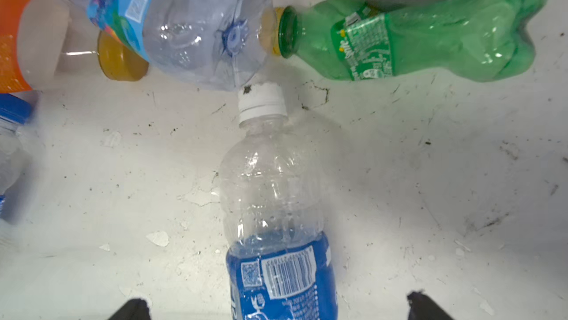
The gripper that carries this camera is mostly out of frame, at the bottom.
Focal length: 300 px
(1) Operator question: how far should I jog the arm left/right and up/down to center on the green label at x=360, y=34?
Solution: 48mm to the right / 64mm up
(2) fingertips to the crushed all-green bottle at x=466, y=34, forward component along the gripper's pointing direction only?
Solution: 96mm
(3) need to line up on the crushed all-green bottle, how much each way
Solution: 100mm to the right / 65mm up
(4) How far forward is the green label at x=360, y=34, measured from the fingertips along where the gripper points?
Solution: 103mm
